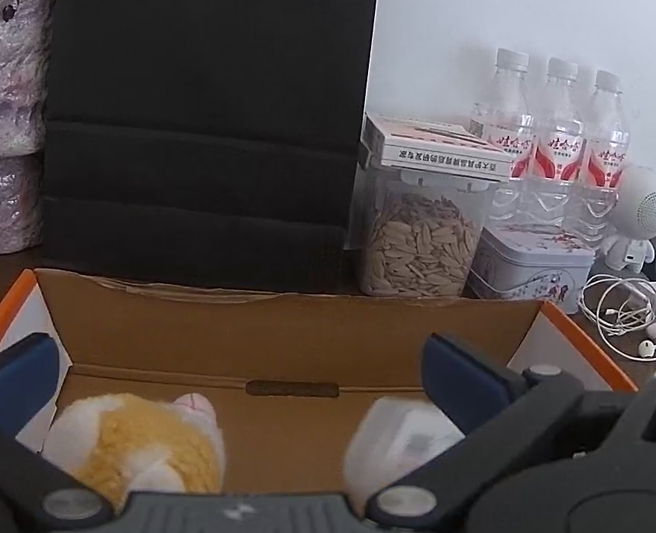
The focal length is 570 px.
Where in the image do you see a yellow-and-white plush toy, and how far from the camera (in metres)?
(138, 440), 0.163 metres

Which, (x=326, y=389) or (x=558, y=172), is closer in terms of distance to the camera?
(x=326, y=389)

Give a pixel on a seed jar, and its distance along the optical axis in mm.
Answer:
[421,237], 482 mm

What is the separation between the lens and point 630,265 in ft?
2.014

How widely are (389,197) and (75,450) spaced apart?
1.192ft

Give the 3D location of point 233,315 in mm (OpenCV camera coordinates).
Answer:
(-55, 29, 331)

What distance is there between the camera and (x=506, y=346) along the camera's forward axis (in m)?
0.379

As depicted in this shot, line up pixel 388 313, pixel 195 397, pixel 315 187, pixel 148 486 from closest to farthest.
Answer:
1. pixel 148 486
2. pixel 195 397
3. pixel 388 313
4. pixel 315 187

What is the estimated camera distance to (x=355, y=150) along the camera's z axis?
1.468 ft

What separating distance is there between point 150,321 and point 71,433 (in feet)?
0.551

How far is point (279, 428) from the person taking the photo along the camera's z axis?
326 millimetres

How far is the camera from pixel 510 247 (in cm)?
49.2

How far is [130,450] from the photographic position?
0.524 ft

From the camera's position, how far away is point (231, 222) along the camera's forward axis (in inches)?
18.19

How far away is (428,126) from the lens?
491 millimetres

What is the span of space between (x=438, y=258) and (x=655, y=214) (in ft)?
0.961

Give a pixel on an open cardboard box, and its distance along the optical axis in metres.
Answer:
(291, 329), 0.341 metres

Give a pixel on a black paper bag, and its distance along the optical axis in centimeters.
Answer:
(214, 69), 41.4 centimeters

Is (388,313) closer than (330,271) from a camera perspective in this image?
Yes

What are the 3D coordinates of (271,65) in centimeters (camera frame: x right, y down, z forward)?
(-4.1, -15.4, 41.6)

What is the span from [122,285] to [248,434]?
11.3cm
